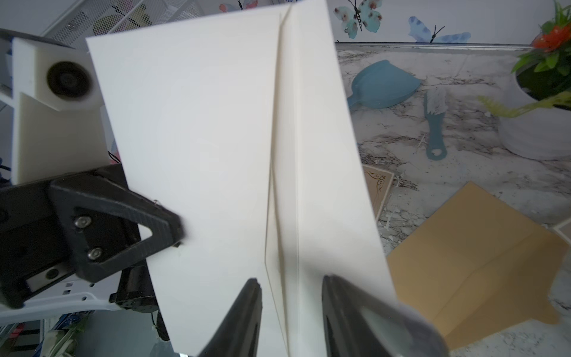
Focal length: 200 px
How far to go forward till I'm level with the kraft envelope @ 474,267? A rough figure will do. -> Approx. 14 cm.
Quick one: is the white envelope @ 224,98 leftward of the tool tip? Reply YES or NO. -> YES
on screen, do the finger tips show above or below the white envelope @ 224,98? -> Below.
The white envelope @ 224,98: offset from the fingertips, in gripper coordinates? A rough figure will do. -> 3 cm to the left, 8 cm up, 2 cm forward.
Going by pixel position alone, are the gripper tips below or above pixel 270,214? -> Below.
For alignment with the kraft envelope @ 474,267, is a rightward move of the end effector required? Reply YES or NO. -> YES
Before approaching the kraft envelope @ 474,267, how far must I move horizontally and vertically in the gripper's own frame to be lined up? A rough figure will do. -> 26 cm to the right, 14 cm down.
